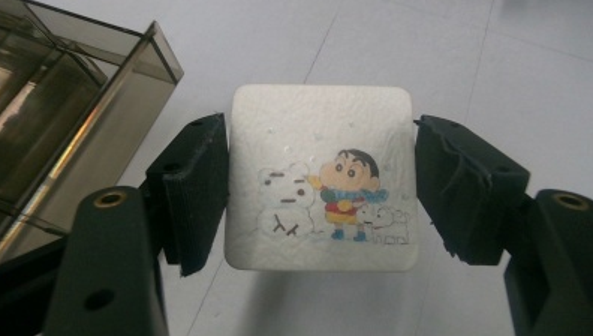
Between the small white tissue pack at column 322, row 186 and the spot at column 81, row 35, the lens is nearest to the small white tissue pack at column 322, row 186.
The estimated depth of the spot at column 551, row 219 from the camera is 0.060 m.
The z-distance from the camera to the spot at column 18, row 188 is 0.163 m.
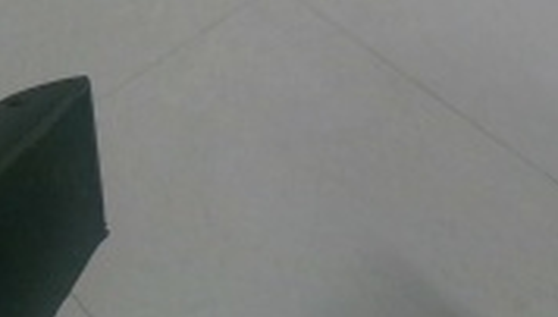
Between the spot at column 318, row 249 and the spot at column 23, row 155, the lens is nearest to the spot at column 23, row 155.
The estimated depth of the spot at column 54, row 58 from the camera is 0.180 m.
The z-distance from the camera to the spot at column 236, row 252 is 0.150 m.
